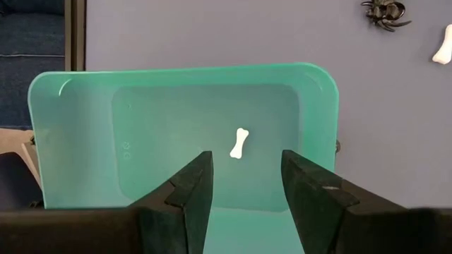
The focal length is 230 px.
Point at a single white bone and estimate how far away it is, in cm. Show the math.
Pixel: (240, 143)
Edge pixels: (234, 157), (243, 129)
Size in pixels = sqrt((243 - 234)^2 + (157 - 129)^2) = 29 px
Actual size: about 2.5 cm
Depth = focal length * actual size / size in pixels = 230 * 2.5 / 29 = 19.8 cm
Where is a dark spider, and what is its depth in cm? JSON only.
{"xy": [385, 11], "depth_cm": 15.6}
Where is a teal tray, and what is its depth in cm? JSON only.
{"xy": [78, 121], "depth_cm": 19.2}
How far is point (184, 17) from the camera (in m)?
0.189
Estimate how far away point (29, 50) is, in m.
0.311
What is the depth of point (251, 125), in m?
0.190
